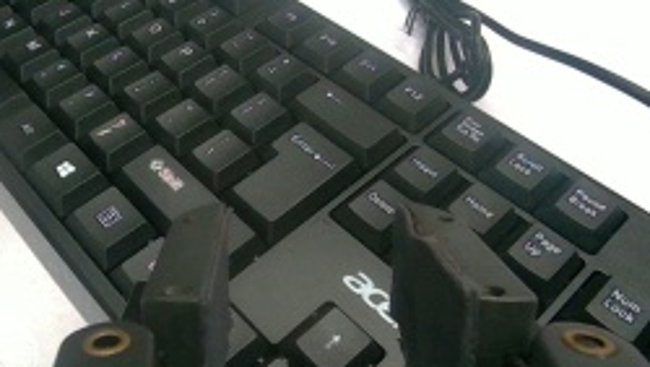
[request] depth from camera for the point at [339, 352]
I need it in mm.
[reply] 130 mm.
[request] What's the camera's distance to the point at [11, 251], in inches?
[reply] 6.4 in.
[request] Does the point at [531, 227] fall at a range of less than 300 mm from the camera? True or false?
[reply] True.
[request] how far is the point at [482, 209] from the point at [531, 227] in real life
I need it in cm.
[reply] 1.3 cm.
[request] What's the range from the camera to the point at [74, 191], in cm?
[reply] 15.5 cm.
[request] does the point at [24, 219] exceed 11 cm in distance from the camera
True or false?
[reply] True.
